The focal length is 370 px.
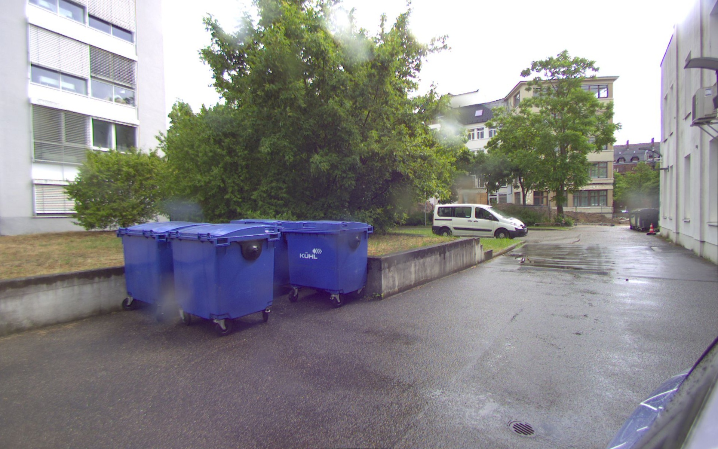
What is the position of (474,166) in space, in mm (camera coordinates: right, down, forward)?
(11151, -4796, 34407)

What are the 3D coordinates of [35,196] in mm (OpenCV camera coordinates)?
(-12839, -928, 14974)

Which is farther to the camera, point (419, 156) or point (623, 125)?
point (623, 125)

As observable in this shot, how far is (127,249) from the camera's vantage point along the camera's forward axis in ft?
18.6

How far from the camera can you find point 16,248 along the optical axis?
9.67m

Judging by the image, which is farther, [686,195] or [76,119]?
[76,119]

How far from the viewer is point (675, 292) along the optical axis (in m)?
6.75

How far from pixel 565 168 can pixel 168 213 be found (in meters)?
33.0

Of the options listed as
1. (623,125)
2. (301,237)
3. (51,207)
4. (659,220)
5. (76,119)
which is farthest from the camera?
(623,125)

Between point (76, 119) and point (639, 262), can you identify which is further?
point (76, 119)

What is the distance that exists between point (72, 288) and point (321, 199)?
20.9 ft

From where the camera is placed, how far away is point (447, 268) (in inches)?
347

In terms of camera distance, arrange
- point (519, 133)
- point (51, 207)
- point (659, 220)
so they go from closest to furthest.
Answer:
point (51, 207) → point (659, 220) → point (519, 133)

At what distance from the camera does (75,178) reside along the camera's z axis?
1307 cm

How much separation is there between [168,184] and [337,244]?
7.53 metres

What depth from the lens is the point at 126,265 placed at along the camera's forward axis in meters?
5.72

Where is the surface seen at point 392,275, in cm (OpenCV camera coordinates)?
(68, 95, 659)

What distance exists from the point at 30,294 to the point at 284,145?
18.9ft

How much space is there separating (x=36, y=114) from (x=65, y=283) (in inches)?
556

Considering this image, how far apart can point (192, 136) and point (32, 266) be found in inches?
217

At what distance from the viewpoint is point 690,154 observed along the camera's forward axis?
45.1 feet

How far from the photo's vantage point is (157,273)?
202 inches

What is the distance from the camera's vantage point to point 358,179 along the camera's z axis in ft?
38.3
